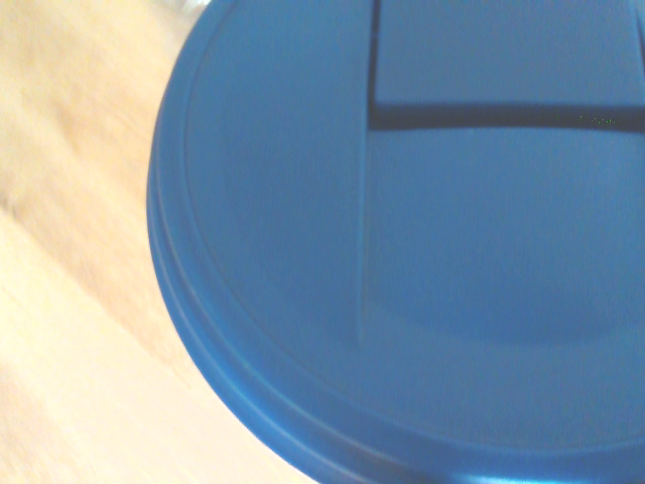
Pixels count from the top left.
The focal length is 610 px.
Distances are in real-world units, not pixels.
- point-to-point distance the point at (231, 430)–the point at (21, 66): 239 millimeters
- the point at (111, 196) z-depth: 352 millimeters
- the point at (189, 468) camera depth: 357 millimeters
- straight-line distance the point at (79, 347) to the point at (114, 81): 153 millimeters
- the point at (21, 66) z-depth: 345 millimeters
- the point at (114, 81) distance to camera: 354 millimeters
